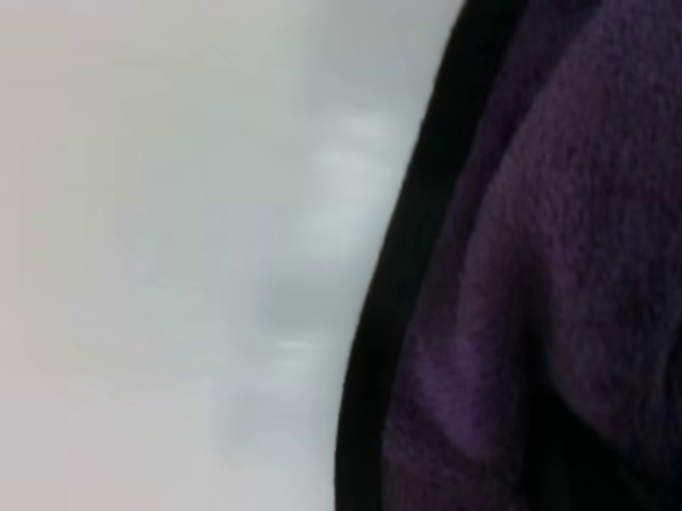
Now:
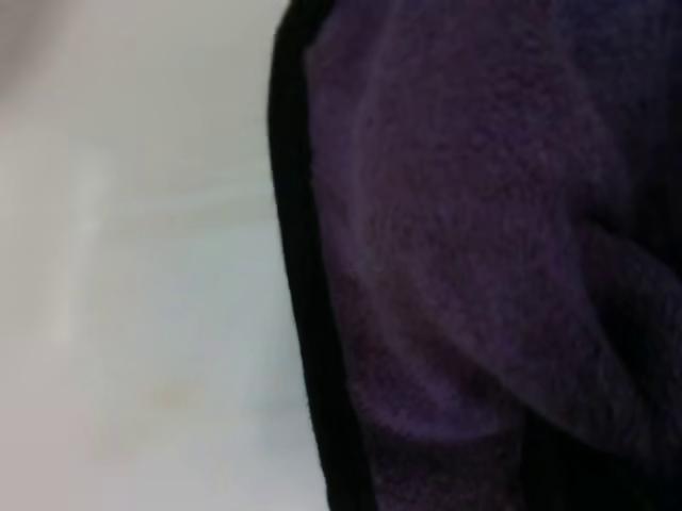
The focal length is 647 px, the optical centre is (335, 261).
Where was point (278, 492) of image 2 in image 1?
out of view
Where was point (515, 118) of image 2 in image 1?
out of view
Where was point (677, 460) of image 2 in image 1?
on the gripper
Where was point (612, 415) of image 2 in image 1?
moved
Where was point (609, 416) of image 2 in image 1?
moved
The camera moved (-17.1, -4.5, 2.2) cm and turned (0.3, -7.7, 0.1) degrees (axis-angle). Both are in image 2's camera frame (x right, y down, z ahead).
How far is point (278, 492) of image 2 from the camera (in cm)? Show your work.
In image 1: out of view, so can't triangulate
Depth ≈ 15.3 cm
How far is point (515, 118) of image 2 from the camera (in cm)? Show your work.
In image 1: out of view, so can't triangulate
Depth ≈ 11.0 cm
